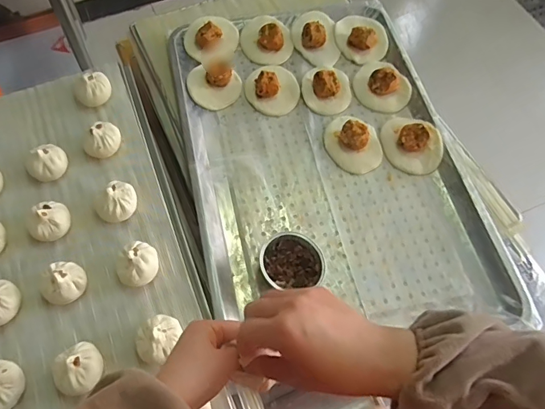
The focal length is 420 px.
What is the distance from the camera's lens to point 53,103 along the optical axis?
0.609 m

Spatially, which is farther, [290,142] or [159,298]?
[290,142]

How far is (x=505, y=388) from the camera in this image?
29.4 cm

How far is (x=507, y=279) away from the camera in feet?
1.911

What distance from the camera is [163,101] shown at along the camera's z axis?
0.659 meters

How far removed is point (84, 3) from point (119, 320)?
158.1 cm

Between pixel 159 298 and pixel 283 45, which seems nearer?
pixel 159 298

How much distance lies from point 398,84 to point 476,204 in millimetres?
216

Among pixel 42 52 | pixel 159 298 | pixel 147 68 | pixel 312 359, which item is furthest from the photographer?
pixel 42 52

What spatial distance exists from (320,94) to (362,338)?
0.445 metres

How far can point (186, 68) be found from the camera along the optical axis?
66.9 cm

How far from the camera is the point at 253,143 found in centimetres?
64.0

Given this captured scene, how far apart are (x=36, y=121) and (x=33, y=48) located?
1.040 m

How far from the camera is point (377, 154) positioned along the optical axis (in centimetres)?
65.3

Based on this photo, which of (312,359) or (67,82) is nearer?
(312,359)

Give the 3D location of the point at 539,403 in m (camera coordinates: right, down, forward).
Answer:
(0.167, 0.126, 0.289)

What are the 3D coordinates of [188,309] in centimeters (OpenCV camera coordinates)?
(-10.7, 13.2, 51.7)

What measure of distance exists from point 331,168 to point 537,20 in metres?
1.741

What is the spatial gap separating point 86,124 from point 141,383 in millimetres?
436

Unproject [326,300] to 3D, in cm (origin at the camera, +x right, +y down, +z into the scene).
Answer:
(4.2, 7.7, 34.4)

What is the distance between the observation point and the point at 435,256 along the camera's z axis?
0.597 m

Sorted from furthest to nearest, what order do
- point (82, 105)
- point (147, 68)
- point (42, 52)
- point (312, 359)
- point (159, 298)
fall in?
point (42, 52), point (147, 68), point (82, 105), point (159, 298), point (312, 359)

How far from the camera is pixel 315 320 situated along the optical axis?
12.76 inches
